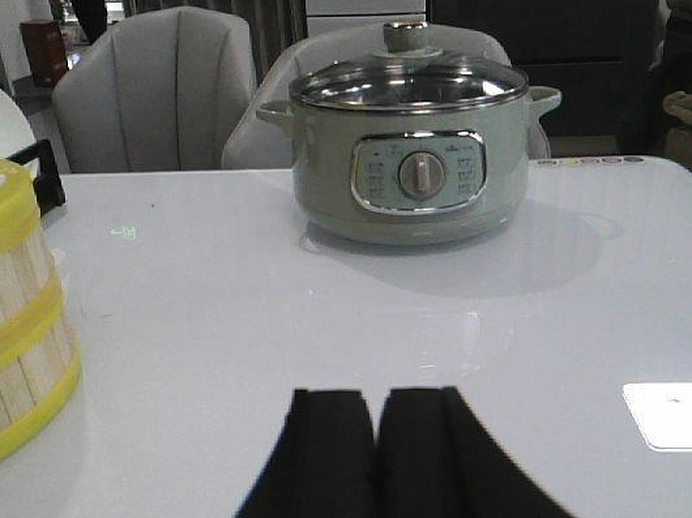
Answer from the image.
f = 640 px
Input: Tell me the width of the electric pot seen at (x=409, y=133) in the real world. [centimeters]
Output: 25.4 centimeters wide.
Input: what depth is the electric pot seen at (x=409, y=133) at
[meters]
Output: The depth is 0.554 meters.
